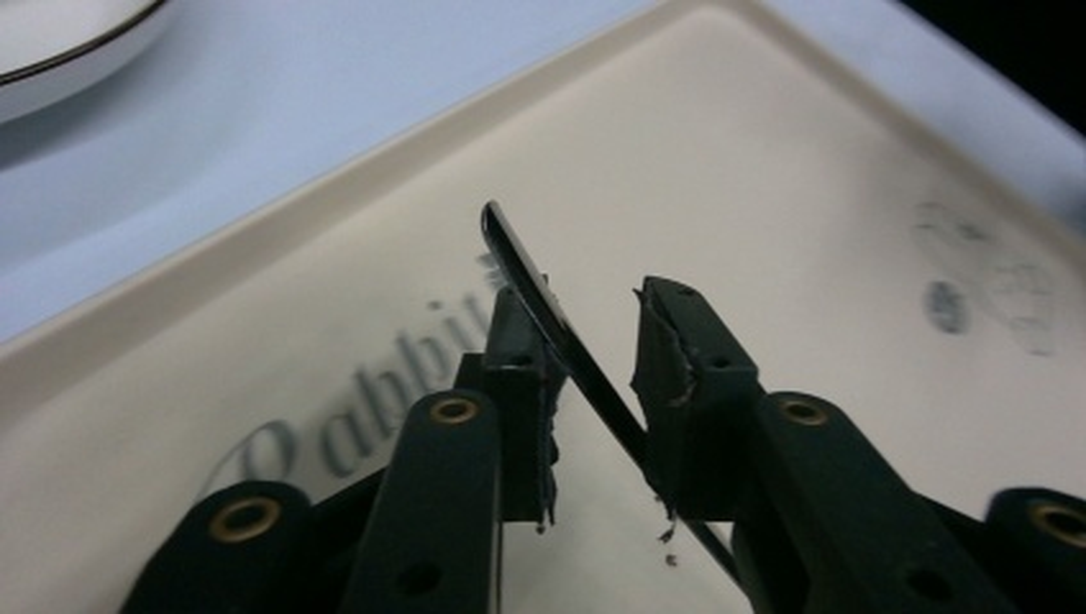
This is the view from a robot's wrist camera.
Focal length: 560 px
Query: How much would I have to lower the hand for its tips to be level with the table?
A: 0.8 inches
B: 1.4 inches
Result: B
